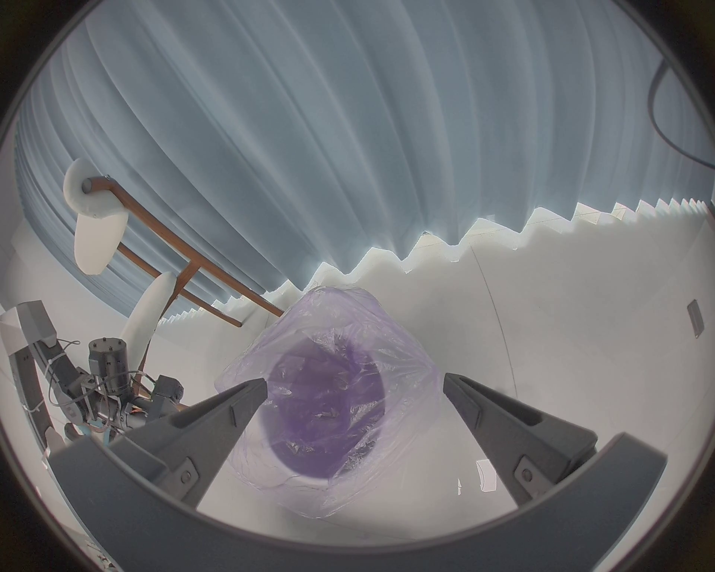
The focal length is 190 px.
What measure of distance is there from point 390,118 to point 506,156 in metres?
0.294

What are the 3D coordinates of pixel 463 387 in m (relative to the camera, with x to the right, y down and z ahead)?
(0.049, 0.047, 0.075)

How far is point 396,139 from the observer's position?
0.390m

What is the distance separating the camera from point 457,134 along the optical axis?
322mm

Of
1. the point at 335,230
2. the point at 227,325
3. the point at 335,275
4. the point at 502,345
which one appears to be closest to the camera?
the point at 502,345

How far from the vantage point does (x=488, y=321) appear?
41.6cm

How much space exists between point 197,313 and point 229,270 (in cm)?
80.2

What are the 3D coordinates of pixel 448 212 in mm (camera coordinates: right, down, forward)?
(244, -194, 458)

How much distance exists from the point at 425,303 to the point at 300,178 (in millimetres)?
470

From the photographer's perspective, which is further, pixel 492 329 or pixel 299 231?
pixel 299 231

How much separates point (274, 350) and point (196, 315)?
4.271 feet

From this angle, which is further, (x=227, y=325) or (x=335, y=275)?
(x=227, y=325)

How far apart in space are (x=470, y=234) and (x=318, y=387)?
2.062 ft

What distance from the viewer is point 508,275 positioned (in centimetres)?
44.7

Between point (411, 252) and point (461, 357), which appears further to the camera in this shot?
point (411, 252)

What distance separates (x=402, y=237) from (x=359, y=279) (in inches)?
8.57

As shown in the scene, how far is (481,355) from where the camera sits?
382 mm

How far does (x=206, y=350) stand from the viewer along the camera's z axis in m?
0.846

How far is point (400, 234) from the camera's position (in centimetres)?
52.6

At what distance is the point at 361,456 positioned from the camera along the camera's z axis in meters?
0.178

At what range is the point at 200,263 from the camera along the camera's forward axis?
16.15 inches

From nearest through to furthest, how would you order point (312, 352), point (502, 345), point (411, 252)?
point (312, 352) < point (502, 345) < point (411, 252)

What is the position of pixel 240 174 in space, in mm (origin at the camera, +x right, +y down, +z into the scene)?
(-333, -323, 456)
